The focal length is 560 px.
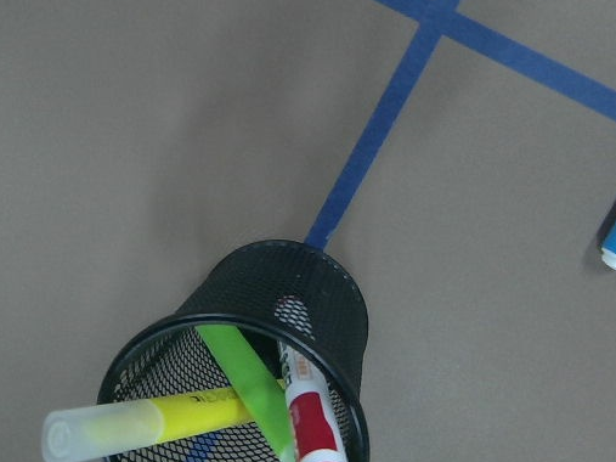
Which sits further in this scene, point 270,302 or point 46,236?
point 46,236

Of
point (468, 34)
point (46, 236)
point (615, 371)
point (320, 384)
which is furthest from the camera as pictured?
point (46, 236)

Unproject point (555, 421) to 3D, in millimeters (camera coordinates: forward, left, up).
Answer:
(265, -113, -87)

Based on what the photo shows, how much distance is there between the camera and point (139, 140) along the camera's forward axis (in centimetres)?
25.9

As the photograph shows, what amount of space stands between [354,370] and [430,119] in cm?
10.8

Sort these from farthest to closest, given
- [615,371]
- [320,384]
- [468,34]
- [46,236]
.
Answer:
1. [46,236]
2. [615,371]
3. [468,34]
4. [320,384]

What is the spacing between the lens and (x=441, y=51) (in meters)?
0.23

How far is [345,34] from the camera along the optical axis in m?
0.24

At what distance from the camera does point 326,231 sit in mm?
258

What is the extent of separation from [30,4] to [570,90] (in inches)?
9.37

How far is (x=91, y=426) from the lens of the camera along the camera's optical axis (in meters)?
0.17

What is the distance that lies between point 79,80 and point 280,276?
5.27 inches

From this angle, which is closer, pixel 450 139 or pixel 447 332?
pixel 450 139

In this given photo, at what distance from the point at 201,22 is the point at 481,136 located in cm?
13.0

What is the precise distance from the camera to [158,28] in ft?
0.81

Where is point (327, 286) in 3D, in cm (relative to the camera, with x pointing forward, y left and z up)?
(23.4, -0.8, -2.3)

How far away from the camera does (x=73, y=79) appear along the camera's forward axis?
0.26 meters

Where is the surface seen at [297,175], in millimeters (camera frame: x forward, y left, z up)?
(253, 5, 25)

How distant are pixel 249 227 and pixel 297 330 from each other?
93mm

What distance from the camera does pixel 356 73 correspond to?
0.784ft

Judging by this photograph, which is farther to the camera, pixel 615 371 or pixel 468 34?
pixel 615 371

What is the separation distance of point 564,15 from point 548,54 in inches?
0.61

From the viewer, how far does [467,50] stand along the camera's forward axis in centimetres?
23.1
